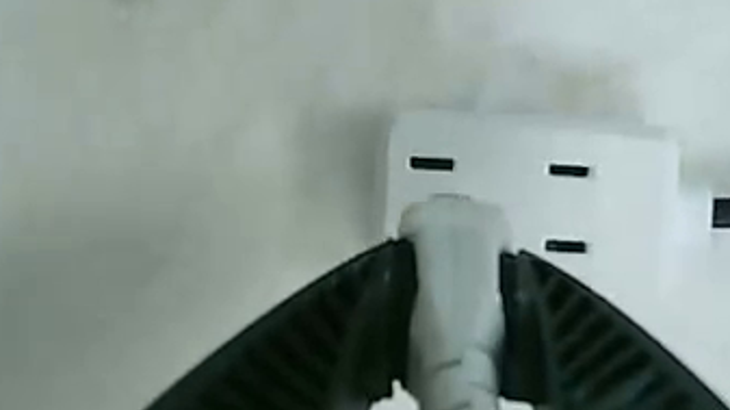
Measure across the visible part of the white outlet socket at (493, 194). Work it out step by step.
Real size: about 4.8 cm
Opposite edges: (386, 178), (671, 221)
Size in pixels = sqrt((671 - 386)^2 + (221 - 178)^2) = 288 px
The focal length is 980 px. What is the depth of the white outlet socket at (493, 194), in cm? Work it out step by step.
Distance = focal length * real size / size in pixels = 980 * 4.8 / 288 = 16.3 cm
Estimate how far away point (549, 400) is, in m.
0.102
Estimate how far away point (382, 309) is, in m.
0.118
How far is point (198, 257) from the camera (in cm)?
17.0
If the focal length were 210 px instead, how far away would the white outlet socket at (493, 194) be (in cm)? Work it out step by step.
Distance = focal length * real size / size in pixels = 210 * 4.8 / 288 = 3.5 cm
